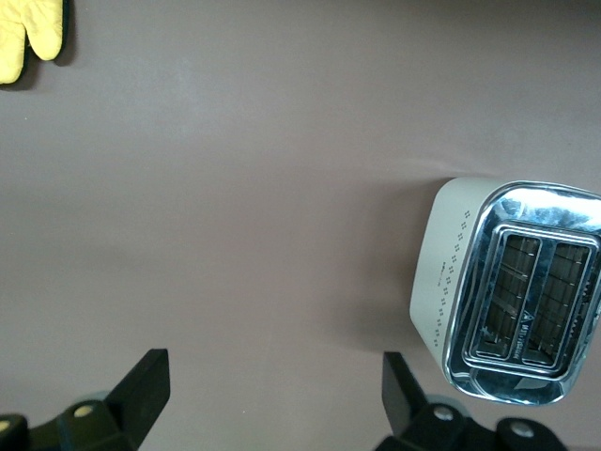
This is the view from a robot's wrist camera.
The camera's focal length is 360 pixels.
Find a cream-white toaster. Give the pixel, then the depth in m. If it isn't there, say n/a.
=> x=512, y=291, 0.411 meters
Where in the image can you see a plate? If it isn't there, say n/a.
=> n/a
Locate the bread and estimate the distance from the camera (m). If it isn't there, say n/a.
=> n/a
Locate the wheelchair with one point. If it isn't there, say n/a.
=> n/a
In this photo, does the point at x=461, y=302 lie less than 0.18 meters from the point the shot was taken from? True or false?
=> false
